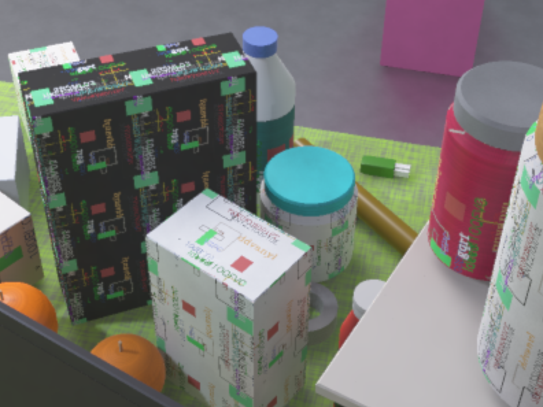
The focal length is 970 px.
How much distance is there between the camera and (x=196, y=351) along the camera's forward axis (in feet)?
2.381

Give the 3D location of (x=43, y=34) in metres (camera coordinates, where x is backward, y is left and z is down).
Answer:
(-2.305, 0.534, -0.396)

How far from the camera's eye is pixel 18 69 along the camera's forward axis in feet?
3.159

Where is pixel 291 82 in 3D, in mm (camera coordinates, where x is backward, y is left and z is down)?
(-869, -18, -108)

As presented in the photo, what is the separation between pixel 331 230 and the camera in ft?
2.671

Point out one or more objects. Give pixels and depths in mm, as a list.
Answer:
- jar (313, 204): 795 mm
- box (136, 156): 728 mm

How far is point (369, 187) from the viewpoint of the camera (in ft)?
3.129

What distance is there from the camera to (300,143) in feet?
3.156

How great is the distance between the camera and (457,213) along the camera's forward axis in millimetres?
499

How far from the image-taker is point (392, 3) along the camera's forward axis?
83.24 inches

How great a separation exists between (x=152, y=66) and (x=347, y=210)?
20.9cm

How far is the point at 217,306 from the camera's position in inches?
26.38
